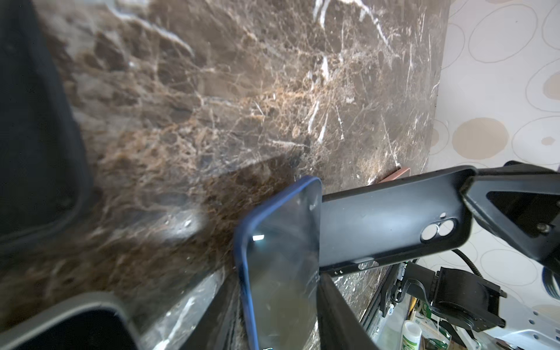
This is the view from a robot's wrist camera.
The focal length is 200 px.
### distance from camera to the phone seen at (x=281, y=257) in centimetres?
11.2 cm.

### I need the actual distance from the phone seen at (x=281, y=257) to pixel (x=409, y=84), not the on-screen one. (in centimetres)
33.3 cm.

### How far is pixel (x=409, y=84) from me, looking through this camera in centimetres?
30.7 cm.

